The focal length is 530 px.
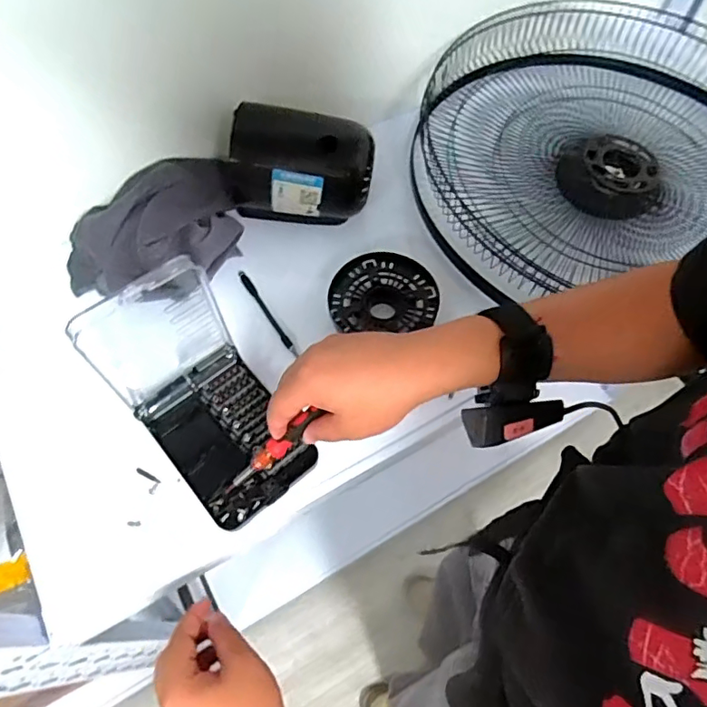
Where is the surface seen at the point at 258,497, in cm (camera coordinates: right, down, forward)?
(-8.6, 13.0, 48.0)

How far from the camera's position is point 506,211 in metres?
0.613

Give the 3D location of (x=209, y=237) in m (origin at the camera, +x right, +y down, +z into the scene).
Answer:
(-0.154, -0.124, 0.569)

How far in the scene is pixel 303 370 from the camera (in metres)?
0.363

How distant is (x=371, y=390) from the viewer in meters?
0.353

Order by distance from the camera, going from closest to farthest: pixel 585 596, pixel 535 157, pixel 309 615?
1. pixel 585 596
2. pixel 535 157
3. pixel 309 615

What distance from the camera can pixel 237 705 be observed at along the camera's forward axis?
1.153ft

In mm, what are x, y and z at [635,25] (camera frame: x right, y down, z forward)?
(389, -451, 732)

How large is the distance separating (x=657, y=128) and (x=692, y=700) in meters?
0.702

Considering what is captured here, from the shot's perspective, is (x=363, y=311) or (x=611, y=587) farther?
(x=363, y=311)

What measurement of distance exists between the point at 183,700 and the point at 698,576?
12.59 inches

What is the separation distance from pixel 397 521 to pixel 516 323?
37.41 inches

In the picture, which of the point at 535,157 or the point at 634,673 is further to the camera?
the point at 535,157

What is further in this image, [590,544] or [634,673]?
[590,544]

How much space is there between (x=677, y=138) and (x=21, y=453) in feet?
2.761

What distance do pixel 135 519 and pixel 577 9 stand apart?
2.712 ft

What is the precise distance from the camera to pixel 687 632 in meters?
0.234

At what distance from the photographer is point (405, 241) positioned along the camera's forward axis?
0.642m

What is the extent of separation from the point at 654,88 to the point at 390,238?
45.1 cm

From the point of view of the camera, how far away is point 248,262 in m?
0.608

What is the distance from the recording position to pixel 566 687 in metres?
0.282

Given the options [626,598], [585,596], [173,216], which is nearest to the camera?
[626,598]

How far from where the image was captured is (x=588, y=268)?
1.971ft
